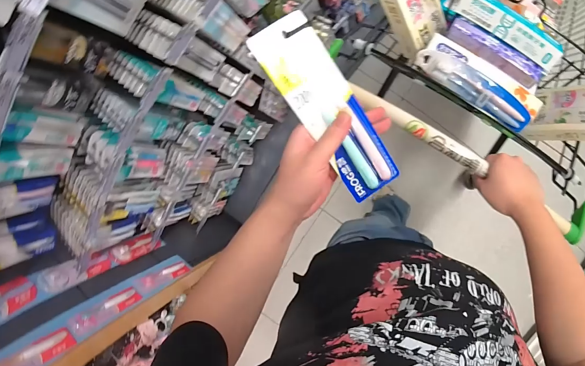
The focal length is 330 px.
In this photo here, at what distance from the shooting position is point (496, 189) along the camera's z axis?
0.395m

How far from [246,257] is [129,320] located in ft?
1.961

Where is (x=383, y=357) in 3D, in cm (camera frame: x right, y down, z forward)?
(6.7, 13.5, 21.9)

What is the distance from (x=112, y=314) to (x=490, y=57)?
903 mm

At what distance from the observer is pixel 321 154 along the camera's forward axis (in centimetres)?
34.0

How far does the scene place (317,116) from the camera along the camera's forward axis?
36.2 cm

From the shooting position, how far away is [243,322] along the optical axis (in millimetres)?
354

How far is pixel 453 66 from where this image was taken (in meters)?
0.489

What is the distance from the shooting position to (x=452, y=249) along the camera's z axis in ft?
4.004

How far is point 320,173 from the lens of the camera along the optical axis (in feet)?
1.137

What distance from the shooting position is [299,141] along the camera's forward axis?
1.173 ft

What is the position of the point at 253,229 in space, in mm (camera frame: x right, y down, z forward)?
(-43, 50, 353)

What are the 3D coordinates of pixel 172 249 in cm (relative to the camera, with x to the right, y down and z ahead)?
(-37.5, 18.8, 93.7)

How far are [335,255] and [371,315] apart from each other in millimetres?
278

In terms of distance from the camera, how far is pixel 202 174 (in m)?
0.986
